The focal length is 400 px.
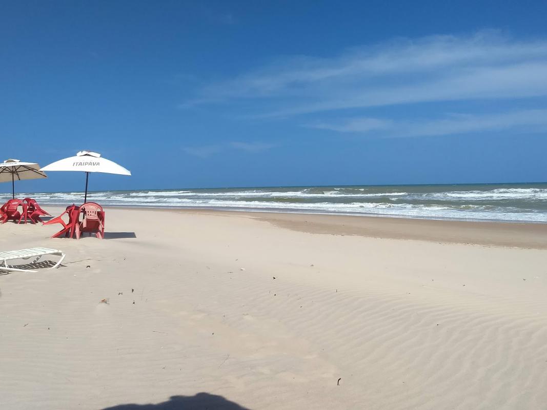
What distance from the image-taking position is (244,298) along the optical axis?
5.25 m

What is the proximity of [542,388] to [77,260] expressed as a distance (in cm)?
627

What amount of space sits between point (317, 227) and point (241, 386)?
39.1ft

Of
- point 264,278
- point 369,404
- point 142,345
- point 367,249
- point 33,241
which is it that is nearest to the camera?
point 369,404

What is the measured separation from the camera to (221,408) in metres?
2.82

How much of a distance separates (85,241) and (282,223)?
954cm

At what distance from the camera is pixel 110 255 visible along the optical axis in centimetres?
699

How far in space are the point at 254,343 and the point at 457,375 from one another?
6.06 ft

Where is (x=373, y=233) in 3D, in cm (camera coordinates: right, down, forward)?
(335, 96, 1347)

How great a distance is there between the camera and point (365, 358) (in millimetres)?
3774

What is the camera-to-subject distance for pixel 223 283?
5.85m

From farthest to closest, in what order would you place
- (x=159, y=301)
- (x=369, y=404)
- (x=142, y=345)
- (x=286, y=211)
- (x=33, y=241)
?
(x=286, y=211) > (x=33, y=241) > (x=159, y=301) > (x=142, y=345) > (x=369, y=404)

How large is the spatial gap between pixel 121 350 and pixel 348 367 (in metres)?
2.06

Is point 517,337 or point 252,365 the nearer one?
point 252,365

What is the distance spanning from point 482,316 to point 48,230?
1039 cm

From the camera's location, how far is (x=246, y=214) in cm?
2145

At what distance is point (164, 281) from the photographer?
573 centimetres

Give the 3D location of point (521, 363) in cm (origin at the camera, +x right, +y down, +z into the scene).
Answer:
(230, 147, 377)

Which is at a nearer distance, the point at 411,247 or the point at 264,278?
the point at 264,278

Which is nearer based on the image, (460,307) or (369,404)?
(369,404)

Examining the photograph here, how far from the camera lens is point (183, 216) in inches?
762

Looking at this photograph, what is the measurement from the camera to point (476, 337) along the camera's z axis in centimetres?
429

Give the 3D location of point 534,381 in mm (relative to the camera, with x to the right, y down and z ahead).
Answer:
(2227, 1508, 3465)
